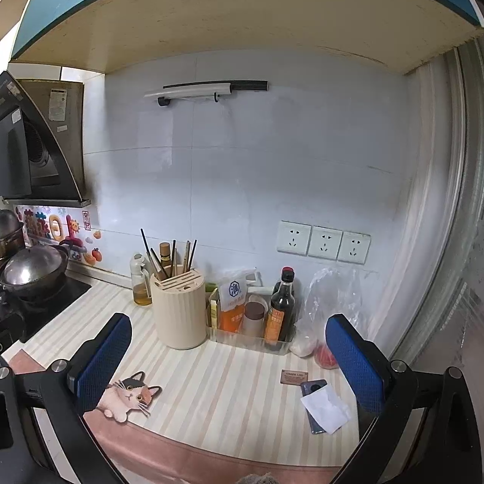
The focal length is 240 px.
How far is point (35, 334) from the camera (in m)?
0.56
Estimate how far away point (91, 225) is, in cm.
82.0
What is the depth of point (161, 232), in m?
0.74
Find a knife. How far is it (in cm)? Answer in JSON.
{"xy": [209, 91], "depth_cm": 49.8}
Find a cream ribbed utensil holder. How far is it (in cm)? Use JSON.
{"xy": [179, 311], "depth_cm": 57.4}
